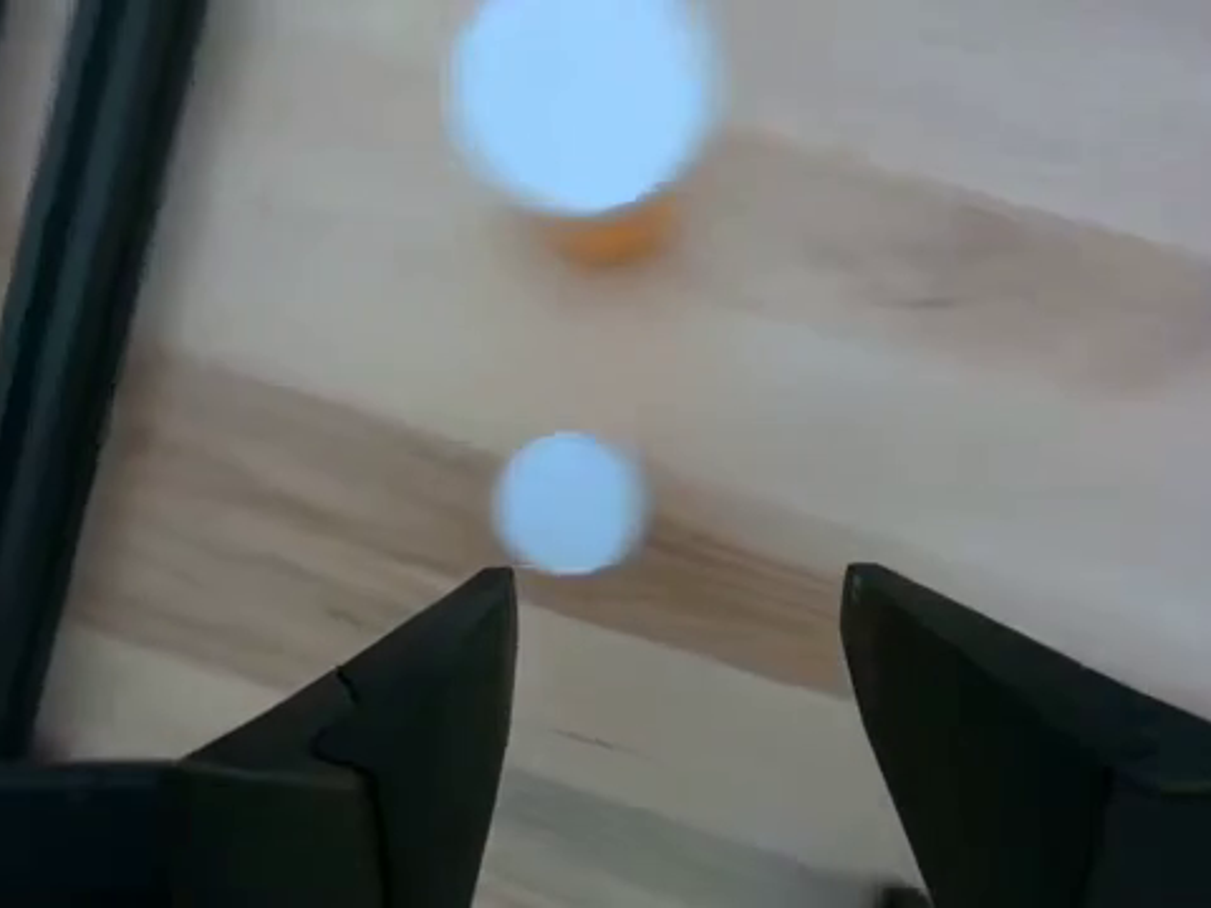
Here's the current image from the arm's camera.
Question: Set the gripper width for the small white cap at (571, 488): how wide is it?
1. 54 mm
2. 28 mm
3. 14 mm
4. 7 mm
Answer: 2. 28 mm

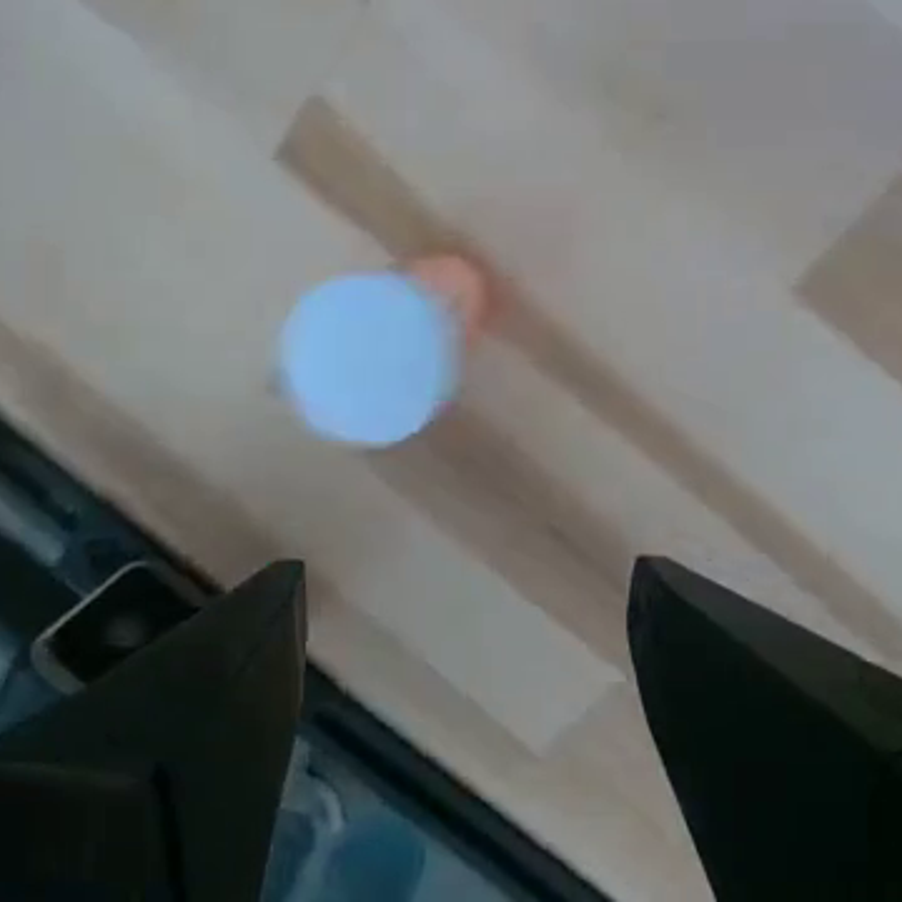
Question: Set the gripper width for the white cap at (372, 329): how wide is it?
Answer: 27 mm

